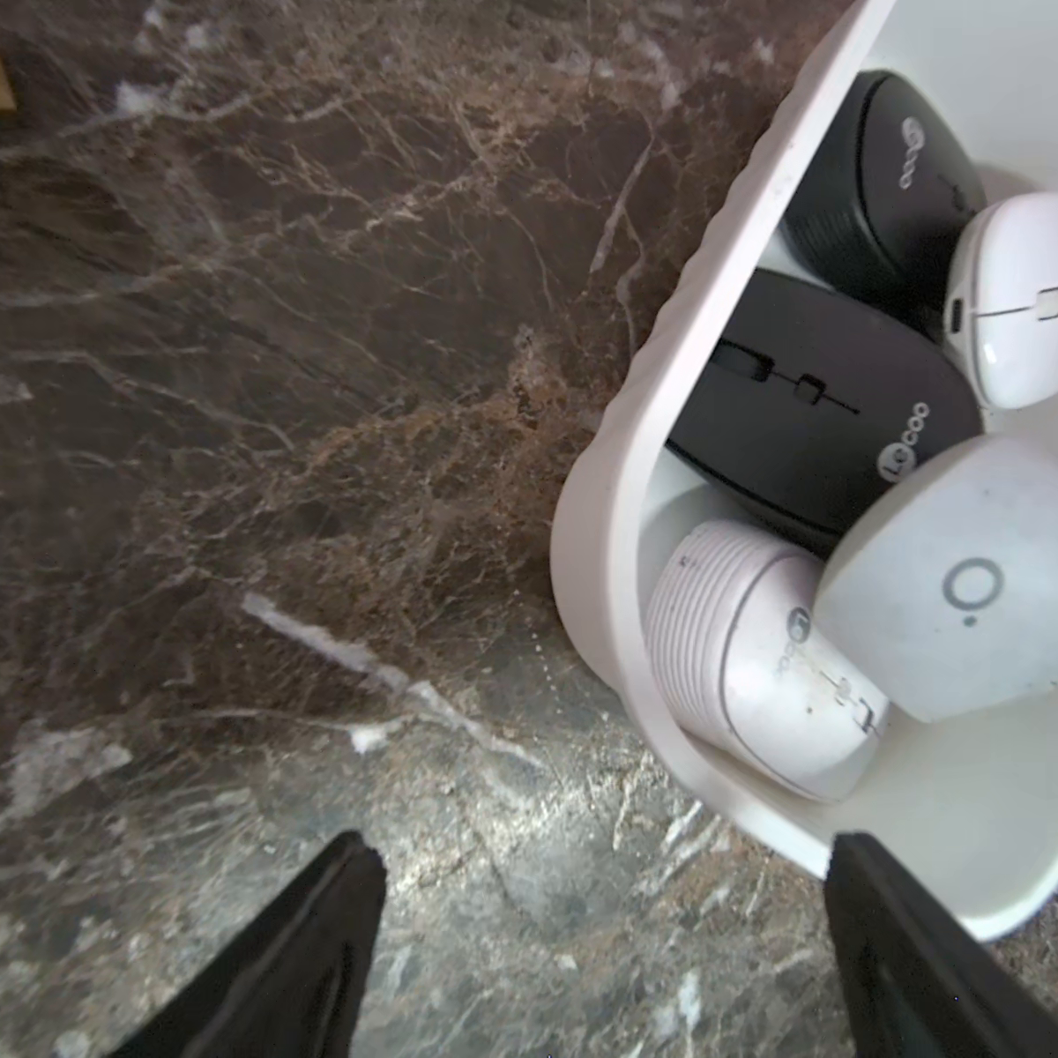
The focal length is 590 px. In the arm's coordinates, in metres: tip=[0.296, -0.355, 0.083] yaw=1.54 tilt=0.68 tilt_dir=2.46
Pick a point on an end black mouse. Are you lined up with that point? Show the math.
End black mouse: at (831, 398)
Where the gripper would land, going straight down: (495, 749)
Error right in the image ≈ 0.076 m
Error up in the image ≈ 0.083 m
Image right, in the arm's axes = (cos(yaw), sin(yaw)) = (cos(1.54), sin(1.54)) = (0.031, 1.000)
Image up, in the arm's axes = (-sin(yaw), cos(yaw)) = (-1.000, 0.031)
Move = error right * image right + error up * image up = 0.076 * (0.031, 1.000) + 0.083 * (-1.000, 0.031) = (-0.081, 0.079) m
Goal = tip + move = (0.296, -0.355) + (-0.081, 0.079) = (0.215, -0.276) m
Length of the move = sqrt((-0.081)^2 + 0.079^2) = 0.113 m
Lined up (within 0.02 m)? 0.113 >= 0.02, so no
